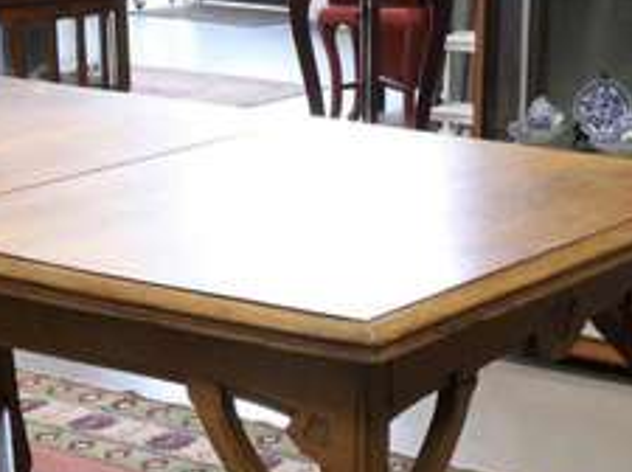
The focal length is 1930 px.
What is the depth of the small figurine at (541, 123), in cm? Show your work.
Opposite edges: (507, 126), (569, 126)
True span: about 14.3 cm
Apparent span = 569 - 507 = 62 px
Depth = focal length * true span / apparent span = 1930 * 14.3 / 62 = 445.1 cm
